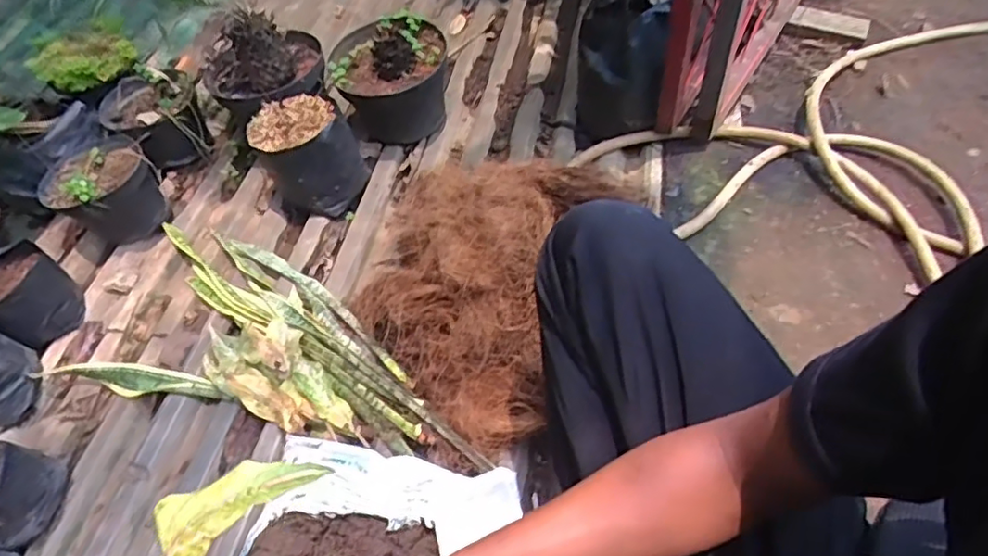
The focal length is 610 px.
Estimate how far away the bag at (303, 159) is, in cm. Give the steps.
Edges: (270, 102), (342, 216)
Physical span ≈ 23.3 cm
Span in pixels = √((342 - 270)² + (216 - 102)²) = 135 px
Depth = focal length · physical span / span in pixels = 610 · 23.3 / 135 = 105.3 cm
